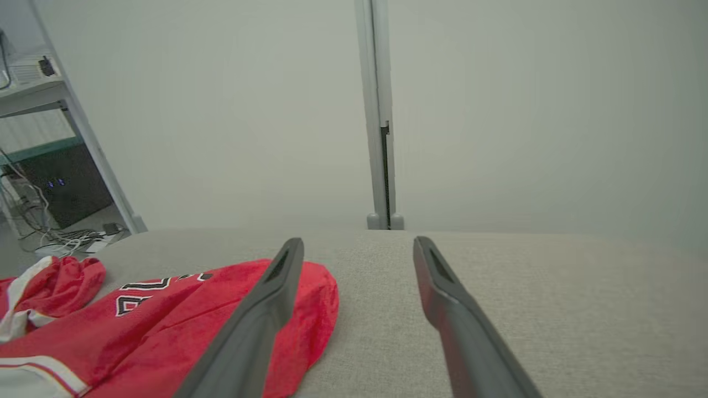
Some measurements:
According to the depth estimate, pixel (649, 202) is six hundred twenty-five millimetres from the camera.
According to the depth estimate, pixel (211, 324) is two hundred thirty-seven millimetres from the camera.
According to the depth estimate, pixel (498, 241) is four hundred seven millimetres from the camera.
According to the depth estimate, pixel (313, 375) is two hundred forty millimetres from the camera.
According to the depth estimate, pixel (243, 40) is six hundred seventy-six millimetres from the camera.
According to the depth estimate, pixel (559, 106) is five hundred eighty-four millimetres from the camera.
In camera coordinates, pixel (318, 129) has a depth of seven hundred forty-three millimetres.
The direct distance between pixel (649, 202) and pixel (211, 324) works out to nine hundred thirty-five millimetres.
